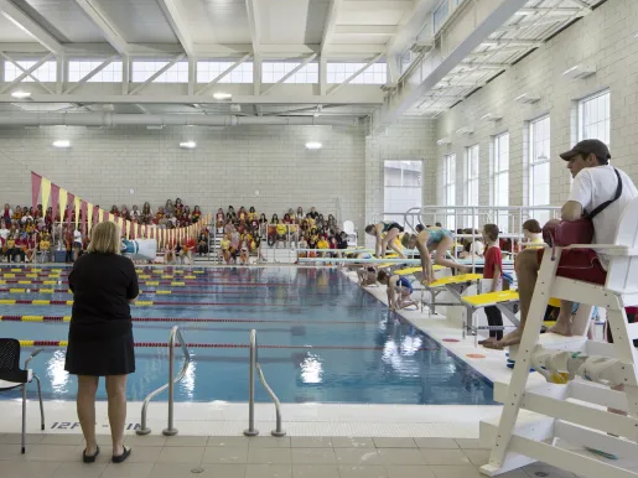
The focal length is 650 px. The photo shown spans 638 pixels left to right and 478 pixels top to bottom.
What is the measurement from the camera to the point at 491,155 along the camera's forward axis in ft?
60.1

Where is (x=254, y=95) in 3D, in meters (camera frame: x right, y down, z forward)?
(-1.75, -3.86, 17.56)

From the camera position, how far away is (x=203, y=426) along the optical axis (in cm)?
400

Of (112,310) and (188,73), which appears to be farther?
(188,73)

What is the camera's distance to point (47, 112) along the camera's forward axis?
67.8 feet

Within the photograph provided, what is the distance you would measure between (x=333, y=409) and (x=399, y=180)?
64.8 feet

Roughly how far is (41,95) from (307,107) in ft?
25.6

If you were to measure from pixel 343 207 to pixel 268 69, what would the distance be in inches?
243

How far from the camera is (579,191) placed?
3.05 meters

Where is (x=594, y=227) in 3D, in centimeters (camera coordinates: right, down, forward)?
(127, -5, 311)

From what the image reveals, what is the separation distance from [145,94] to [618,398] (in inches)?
643

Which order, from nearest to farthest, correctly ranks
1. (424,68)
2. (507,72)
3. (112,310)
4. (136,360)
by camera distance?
(112,310)
(136,360)
(424,68)
(507,72)

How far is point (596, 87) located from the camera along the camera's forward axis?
41.1ft

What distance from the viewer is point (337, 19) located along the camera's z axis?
51.1 ft

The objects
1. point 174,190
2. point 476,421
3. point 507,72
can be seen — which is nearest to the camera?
point 476,421

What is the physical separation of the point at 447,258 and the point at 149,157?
49.4ft

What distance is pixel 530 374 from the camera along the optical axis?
413 centimetres

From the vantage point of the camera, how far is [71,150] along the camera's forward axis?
891 inches

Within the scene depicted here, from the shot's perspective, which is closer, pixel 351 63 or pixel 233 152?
pixel 351 63

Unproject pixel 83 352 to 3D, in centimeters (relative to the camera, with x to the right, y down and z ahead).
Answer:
(-126, 60, 340)

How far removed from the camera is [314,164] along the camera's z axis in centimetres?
2334

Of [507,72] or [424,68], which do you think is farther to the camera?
[507,72]

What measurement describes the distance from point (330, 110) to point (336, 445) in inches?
765
